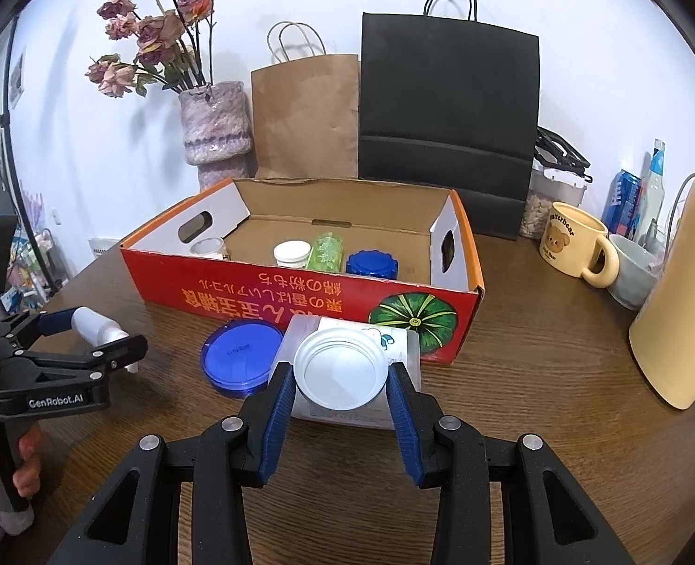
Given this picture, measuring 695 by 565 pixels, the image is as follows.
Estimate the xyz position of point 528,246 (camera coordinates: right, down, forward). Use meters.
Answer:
(0.273, -0.057, 0.369)

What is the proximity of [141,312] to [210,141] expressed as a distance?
0.32 meters

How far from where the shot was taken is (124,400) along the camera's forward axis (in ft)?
0.53

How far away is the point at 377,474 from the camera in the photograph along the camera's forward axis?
0.445ft

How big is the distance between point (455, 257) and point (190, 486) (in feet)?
0.86

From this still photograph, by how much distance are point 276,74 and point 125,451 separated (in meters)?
0.54

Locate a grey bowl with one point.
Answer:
[633,271]

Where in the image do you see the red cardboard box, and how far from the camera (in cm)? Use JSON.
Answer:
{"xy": [298, 299], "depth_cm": 19.5}

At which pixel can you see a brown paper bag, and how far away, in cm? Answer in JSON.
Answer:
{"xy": [306, 117], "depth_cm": 40.8}

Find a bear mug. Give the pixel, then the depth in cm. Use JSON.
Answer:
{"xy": [573, 246], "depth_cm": 28.6}

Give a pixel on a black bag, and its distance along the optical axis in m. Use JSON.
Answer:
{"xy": [447, 117], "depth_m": 0.323}

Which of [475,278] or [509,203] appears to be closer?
[475,278]

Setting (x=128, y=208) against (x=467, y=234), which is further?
(x=128, y=208)

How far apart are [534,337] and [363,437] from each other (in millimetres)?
182

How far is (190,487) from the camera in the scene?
0.12 meters

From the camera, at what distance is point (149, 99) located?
48.1 centimetres

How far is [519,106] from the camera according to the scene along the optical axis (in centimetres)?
27.9

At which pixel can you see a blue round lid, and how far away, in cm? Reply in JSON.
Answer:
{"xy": [242, 353], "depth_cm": 19.0}

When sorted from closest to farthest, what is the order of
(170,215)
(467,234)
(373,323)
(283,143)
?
(373,323)
(467,234)
(170,215)
(283,143)

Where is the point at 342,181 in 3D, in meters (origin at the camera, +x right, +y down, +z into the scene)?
(-0.007, -0.135, 0.366)

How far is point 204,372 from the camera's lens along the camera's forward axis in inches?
7.09

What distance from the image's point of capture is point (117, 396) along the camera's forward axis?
16.2cm

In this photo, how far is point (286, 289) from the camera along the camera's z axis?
0.19m
